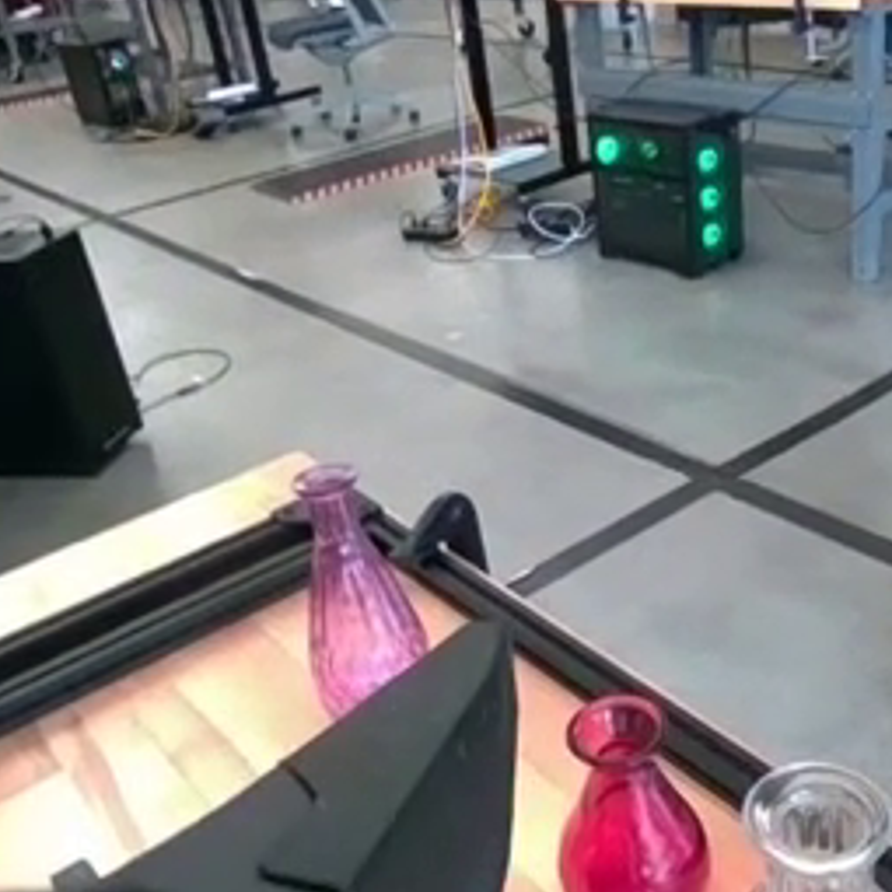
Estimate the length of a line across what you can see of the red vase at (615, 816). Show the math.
Physical size ≈ 5.4 cm
Edges: (571, 816), (694, 816)
Size in pixels = 694 - 571 = 123 px
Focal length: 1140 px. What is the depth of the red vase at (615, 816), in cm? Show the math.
Depth = focal length · physical size / size in pixels = 1140 · 5.4 / 123 = 50.0 cm
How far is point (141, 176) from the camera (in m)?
5.288
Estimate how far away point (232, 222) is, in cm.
471.2
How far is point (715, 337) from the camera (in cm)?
322.2
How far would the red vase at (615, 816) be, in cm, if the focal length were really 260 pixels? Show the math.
Depth = focal length · physical size / size in pixels = 260 · 5.4 / 123 = 11.4 cm
